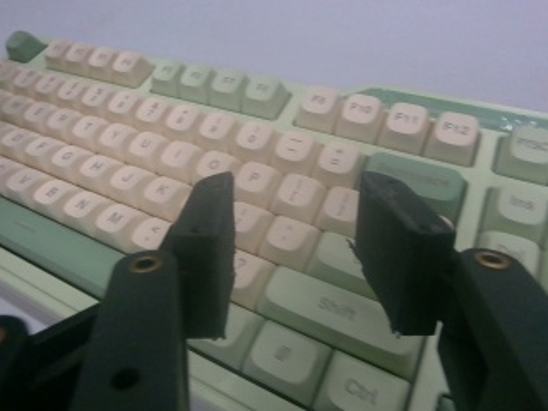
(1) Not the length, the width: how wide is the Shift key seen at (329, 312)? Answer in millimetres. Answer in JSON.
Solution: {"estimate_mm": 16}
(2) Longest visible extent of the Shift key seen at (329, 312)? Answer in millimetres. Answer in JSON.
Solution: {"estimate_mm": 48}
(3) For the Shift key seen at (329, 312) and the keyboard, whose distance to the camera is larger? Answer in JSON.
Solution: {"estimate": "keyboard"}
